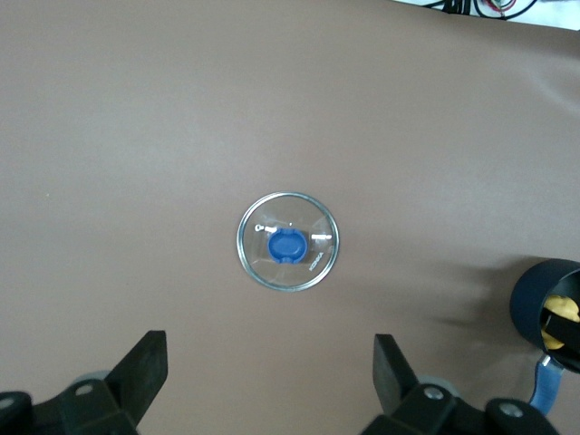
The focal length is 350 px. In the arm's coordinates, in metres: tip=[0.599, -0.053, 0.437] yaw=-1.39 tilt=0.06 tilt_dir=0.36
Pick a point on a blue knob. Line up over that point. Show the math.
Blue knob: at (286, 244)
Spot straight below the gripper: (289, 252)
Gap right in the image ≈ -0.004 m
Gap up in the image ≈ 0.014 m
Image right, in the arm's axes = (cos(yaw), sin(yaw)) = (cos(-1.39), sin(-1.39)) = (0.180, -0.984)
Image up, in the arm's axes = (-sin(yaw), cos(yaw)) = (0.984, 0.180)
Move = gap right * image right + gap up * image up = -0.004 * (0.180, -0.984) + 0.014 * (0.984, 0.180) = (0.013, 0.006) m
Goal = tip + move = (0.599, -0.053) + (0.013, 0.006) = (0.612, -0.047) m
Length of the move = sqrt(0.013^2 + 0.006^2) = 0.014 m
Lined up already (within 0.02 m)? 0.014 < 0.02, so yes
